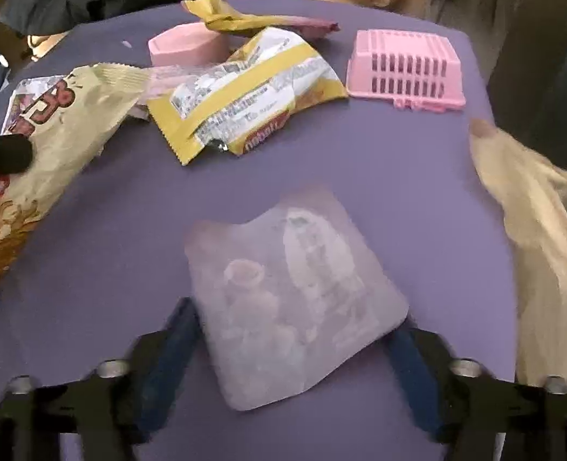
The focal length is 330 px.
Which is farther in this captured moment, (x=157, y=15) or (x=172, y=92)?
(x=157, y=15)

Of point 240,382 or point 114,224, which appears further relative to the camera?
point 114,224

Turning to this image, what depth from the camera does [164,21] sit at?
0.322 m

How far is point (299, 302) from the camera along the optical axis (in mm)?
120

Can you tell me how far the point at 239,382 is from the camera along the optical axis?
0.365ft

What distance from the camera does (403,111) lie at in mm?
198

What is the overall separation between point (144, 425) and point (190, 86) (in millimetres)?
181

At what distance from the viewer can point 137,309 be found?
132mm

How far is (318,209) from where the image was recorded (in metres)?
0.141

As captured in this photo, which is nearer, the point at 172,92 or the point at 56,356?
the point at 56,356

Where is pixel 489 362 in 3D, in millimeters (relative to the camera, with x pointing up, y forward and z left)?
(-55, 110, -84)

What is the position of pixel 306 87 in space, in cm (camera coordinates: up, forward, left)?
(8.2, 17.9, -1.3)

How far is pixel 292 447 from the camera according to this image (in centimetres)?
10.0

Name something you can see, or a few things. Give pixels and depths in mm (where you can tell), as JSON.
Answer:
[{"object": "pink slotted basket", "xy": [404, 69], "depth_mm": 184}, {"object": "lined trash bin", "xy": [544, 243], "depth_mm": 112}, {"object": "clear plastic blister pack", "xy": [294, 293]}]

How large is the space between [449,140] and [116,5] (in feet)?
1.483

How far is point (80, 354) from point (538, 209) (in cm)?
21.0

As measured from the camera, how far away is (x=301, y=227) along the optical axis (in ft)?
0.444

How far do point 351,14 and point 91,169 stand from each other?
0.296 m
